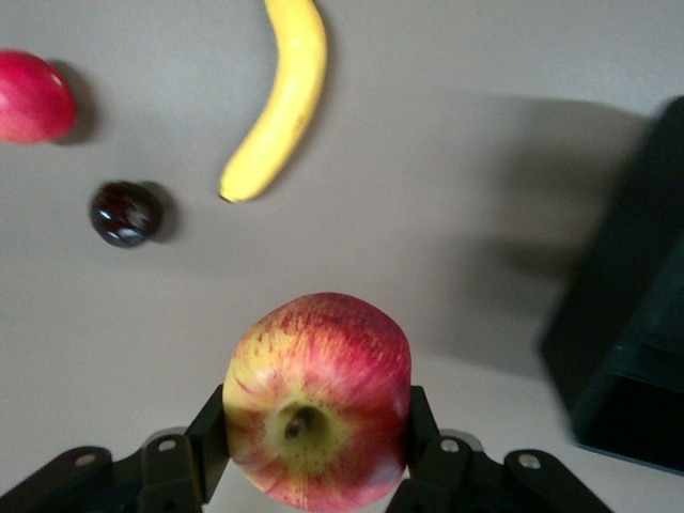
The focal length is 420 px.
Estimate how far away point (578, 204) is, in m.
0.370
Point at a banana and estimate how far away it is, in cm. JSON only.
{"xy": [280, 102], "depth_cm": 32.8}
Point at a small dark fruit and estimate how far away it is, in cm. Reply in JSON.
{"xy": [125, 213], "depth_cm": 36.2}
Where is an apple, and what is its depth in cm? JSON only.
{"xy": [317, 401], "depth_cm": 12.2}
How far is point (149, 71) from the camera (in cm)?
36.9
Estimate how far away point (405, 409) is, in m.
0.131
